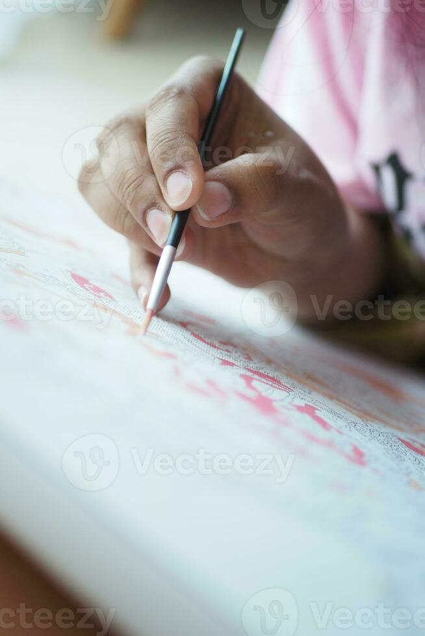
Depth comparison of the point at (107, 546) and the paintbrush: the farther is the paintbrush.
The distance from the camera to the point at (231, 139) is 411 mm.
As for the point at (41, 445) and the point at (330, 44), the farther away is the point at (330, 44).
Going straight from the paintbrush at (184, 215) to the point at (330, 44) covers 223 mm.
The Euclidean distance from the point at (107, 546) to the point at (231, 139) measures 261 mm.
